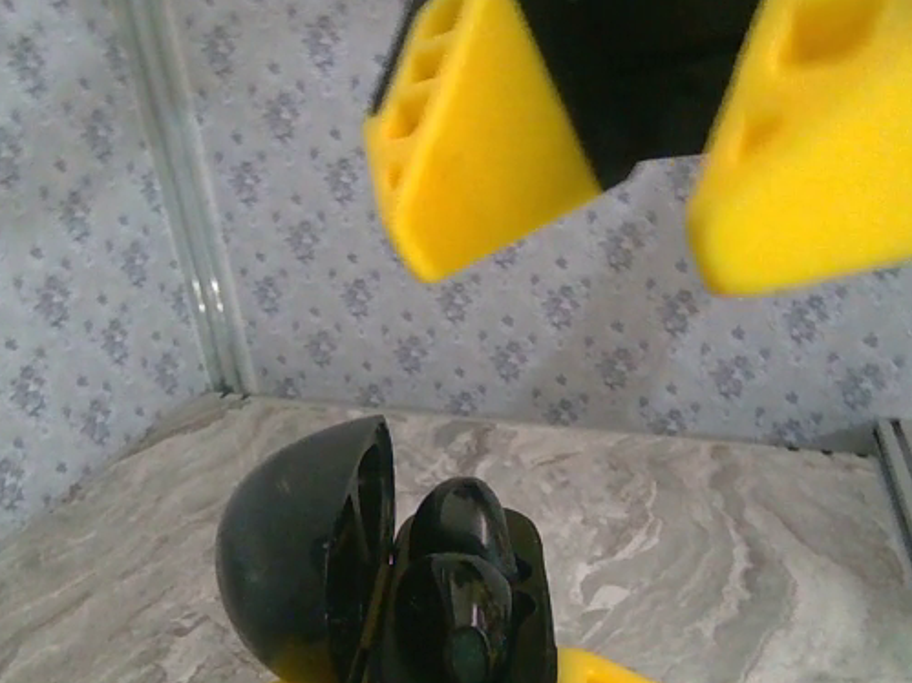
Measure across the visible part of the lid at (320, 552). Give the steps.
Actual size ~ 2.0 cm
Opposite edges: (217, 533), (386, 564)
Size in the image = sqrt((386 - 217)**2 + (564 - 533)**2) = 172 px
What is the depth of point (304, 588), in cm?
6.8
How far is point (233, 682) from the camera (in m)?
0.46
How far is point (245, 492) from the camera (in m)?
0.08
